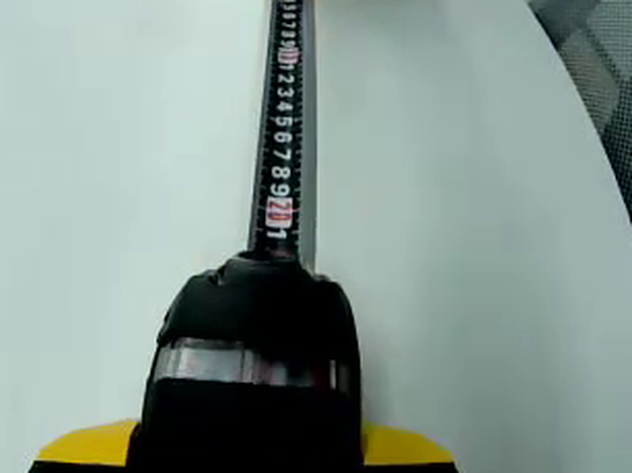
depth from camera for the spot at 192,91
[cm] Just the number. 22.6
The spot at 56,29 — depth? [cm] Just the number. 25.7
How far is it from the spot at 507,171 over to the spot at 301,200? [cm] Just the number. 11.4
Range to the spot at 79,262? [cm] Just the number. 17.3
Estimate the camera's range to the spot at 301,200. [cm] Just the number. 19.3
quick q: the spot at 460,315 under 24 cm from the cam? Yes
Give the depth of the spot at 478,253 relative to the camera. [cm] Just the number. 19.2
